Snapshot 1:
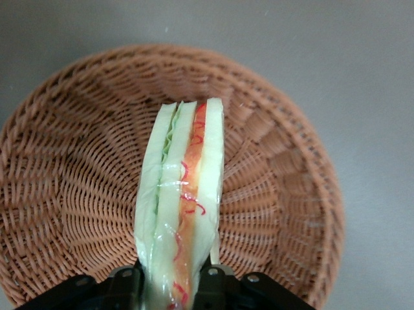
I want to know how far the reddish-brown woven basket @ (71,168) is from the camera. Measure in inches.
9.4
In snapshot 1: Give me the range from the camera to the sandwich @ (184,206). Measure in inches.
5.4
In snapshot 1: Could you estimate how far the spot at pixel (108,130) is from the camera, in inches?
8.9
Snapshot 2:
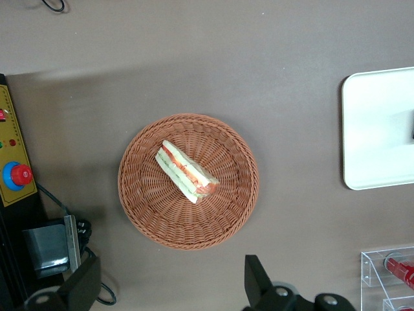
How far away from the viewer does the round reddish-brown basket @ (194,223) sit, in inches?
22.7
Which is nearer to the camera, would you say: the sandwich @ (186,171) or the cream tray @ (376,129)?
sandwich
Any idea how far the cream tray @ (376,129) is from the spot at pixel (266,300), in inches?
23.8
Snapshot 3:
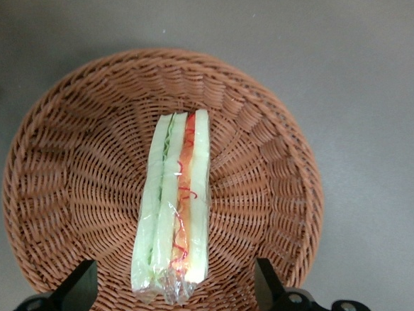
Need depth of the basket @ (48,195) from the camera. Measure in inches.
11.1
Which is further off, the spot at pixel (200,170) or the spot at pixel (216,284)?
spot at pixel (216,284)
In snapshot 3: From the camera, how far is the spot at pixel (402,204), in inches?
11.4
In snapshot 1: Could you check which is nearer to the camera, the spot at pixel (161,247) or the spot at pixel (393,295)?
spot at pixel (161,247)
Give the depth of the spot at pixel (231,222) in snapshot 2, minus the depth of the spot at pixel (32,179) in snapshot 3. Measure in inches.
11.3
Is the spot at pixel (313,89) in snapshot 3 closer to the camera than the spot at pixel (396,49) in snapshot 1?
no
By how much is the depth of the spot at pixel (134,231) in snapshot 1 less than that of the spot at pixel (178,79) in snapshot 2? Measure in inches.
15.7
